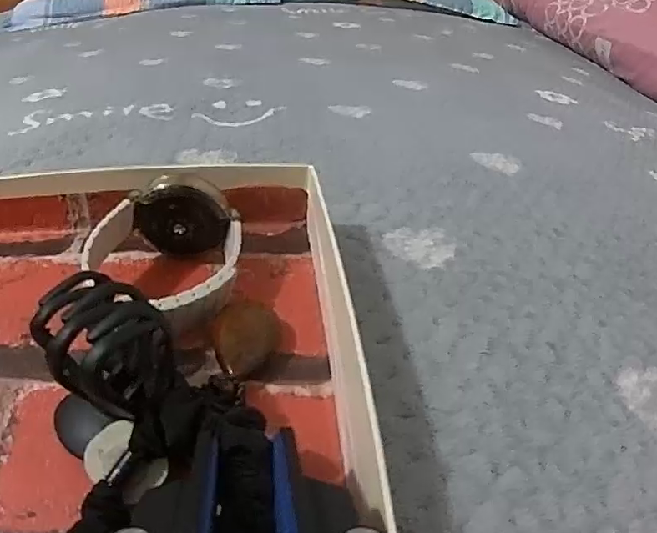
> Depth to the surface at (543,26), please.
106.2 centimetres
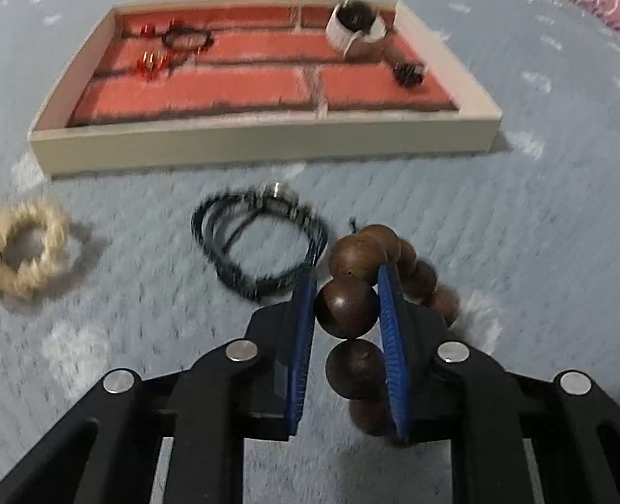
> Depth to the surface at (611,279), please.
21.2 centimetres
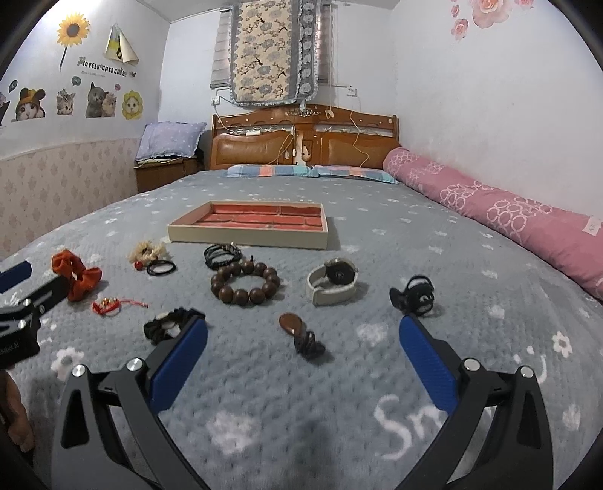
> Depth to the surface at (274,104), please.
184.8 centimetres
